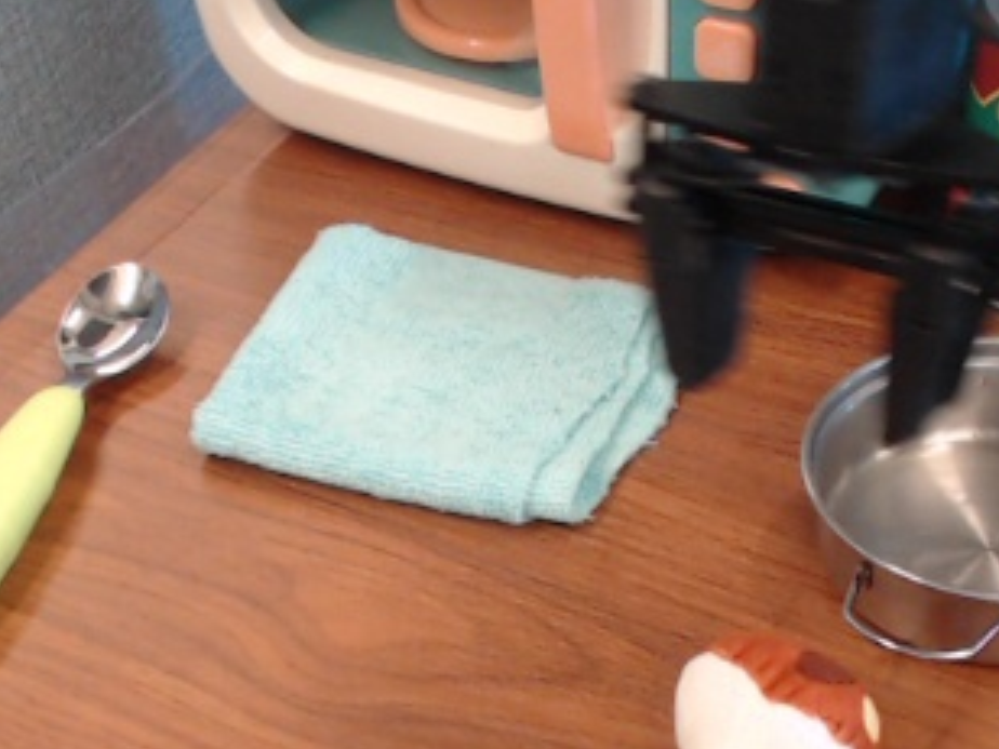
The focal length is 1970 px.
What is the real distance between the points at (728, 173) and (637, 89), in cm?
2.8
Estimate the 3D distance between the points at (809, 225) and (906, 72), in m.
0.04
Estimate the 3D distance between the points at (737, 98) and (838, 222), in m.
0.04
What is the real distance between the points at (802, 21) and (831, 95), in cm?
1.6
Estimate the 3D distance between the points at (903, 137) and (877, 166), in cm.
1.5
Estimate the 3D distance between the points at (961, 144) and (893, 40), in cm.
2.8
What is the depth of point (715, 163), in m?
0.45
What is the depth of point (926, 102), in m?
0.43
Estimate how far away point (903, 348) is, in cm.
43.3
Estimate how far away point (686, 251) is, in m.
0.45
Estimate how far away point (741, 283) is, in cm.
47.6
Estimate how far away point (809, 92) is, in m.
0.41
